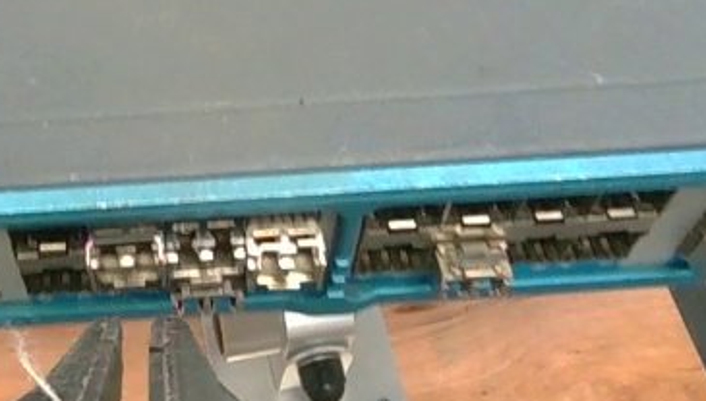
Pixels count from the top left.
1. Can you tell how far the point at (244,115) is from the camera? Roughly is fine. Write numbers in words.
Fifteen centimetres
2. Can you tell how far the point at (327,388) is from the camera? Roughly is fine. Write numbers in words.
Forty-one centimetres
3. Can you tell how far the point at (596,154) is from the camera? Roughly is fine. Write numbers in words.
Sixteen centimetres
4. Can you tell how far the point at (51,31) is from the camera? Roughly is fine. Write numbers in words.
Sixteen centimetres
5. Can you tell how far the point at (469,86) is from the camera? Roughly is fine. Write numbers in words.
Sixteen centimetres
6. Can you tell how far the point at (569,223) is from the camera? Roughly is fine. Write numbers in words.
Seventeen centimetres
